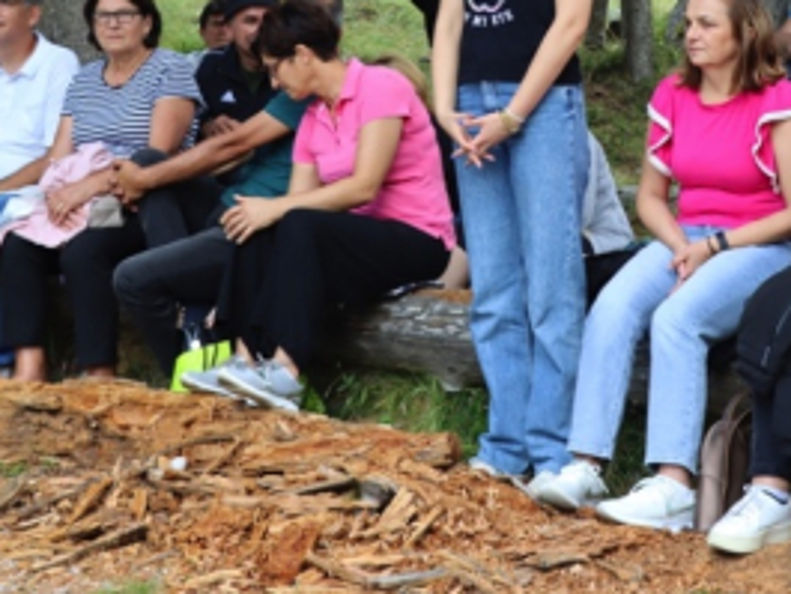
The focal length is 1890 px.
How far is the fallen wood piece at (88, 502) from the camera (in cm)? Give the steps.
Edge pixels: (111, 476), (69, 522)
True span ≈ 18.4 cm
Span in the image = √((111 − 69)² + (522 − 476)²) = 62 px
Depth = focal length × true span ÷ span in the image = 1890 × 18.4 ÷ 62 = 560.9 cm
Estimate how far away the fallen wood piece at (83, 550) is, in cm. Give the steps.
Edge pixels: (32, 567), (149, 527)
True span ≈ 34.3 cm
Span in the image = √((149 − 32)² + (567 − 527)²) = 124 px
Depth = focal length × true span ÷ span in the image = 1890 × 34.3 ÷ 124 = 522.8 cm
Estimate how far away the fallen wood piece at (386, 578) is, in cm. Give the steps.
Edge pixels: (306, 562), (445, 576)
True span ≈ 36.0 cm
Span in the image = √((445 − 306)² + (576 − 562)²) = 140 px
Depth = focal length × true span ÷ span in the image = 1890 × 36.0 ÷ 140 = 486.0 cm
